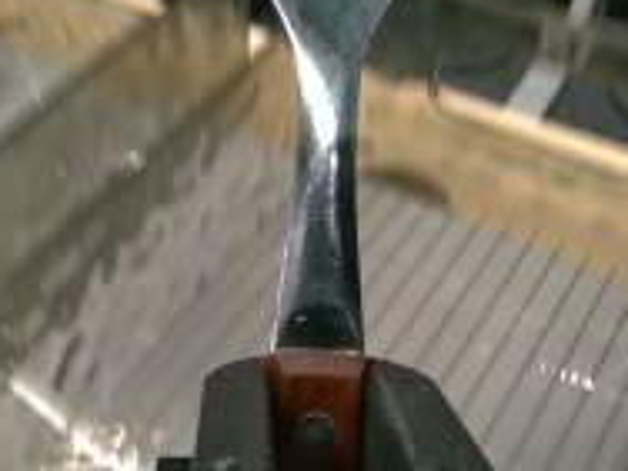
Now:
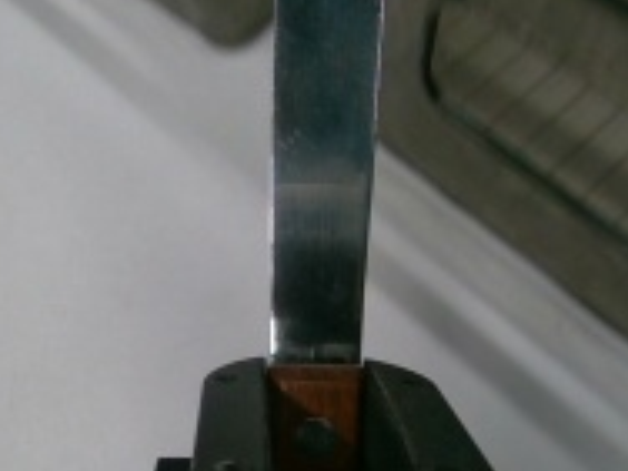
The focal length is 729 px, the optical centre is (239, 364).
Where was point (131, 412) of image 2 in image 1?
out of view
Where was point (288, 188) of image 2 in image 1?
moved
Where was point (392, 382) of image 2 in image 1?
on the gripper
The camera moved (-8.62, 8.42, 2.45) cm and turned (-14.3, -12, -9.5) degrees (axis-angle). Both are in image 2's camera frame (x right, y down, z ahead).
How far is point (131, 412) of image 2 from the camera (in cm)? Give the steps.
Same point in image 1: out of view, so can't triangulate
Estimated depth ≈ 18.0 cm
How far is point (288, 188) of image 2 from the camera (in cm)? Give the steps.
Same point in image 1: it moved, so can't triangulate
Estimated depth ≈ 8.3 cm
